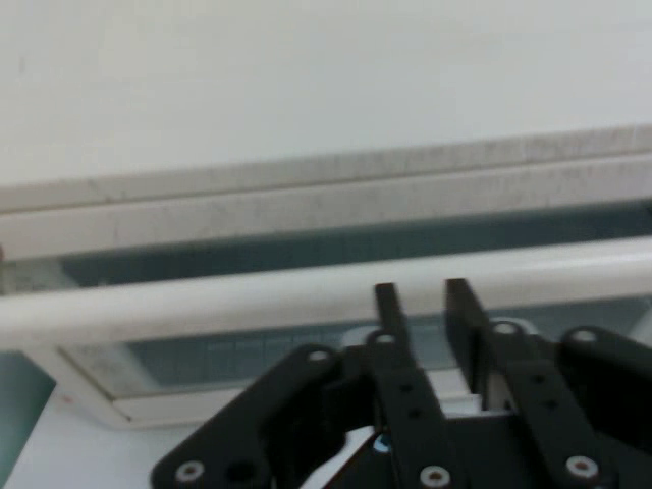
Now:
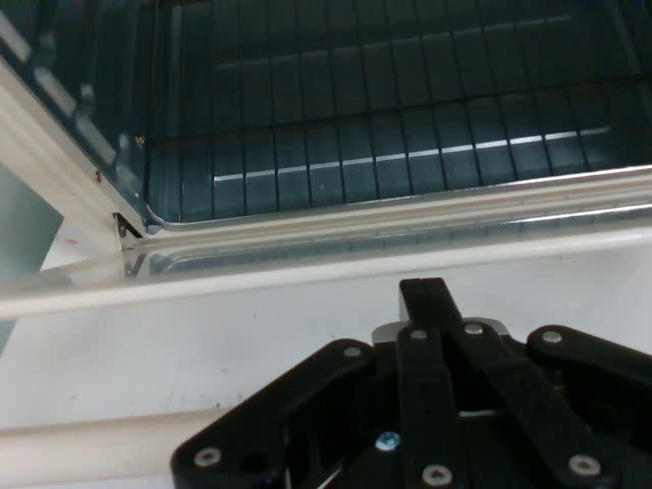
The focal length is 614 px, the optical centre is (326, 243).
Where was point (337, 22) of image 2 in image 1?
hidden
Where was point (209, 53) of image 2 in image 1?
hidden
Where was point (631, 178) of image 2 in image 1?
hidden
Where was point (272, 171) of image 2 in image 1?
[260, 345]
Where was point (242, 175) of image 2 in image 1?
[233, 348]
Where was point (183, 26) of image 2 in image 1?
hidden
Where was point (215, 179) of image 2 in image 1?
[207, 351]
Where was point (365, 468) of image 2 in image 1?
on the gripper
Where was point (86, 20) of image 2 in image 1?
hidden
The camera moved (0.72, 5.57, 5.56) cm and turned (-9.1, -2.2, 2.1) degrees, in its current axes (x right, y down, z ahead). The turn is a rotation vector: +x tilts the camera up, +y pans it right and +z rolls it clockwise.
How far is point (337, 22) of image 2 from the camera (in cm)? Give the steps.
Match in image 1: hidden, so can't triangulate
Depth by eye ≈ 49.4 cm
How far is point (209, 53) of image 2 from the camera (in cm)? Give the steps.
Match in image 1: hidden, so can't triangulate
Depth by eye ≈ 49.4 cm
